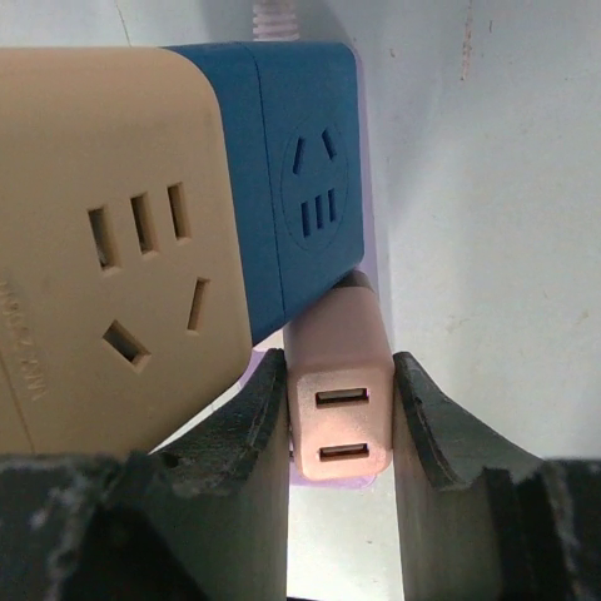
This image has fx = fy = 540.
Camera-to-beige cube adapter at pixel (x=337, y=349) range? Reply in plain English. It's about 12.4 cm away.
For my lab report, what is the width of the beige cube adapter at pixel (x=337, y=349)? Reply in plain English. That'd be about 2.4 cm.
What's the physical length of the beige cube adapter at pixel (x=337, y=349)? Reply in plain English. Looks like 4.7 cm.
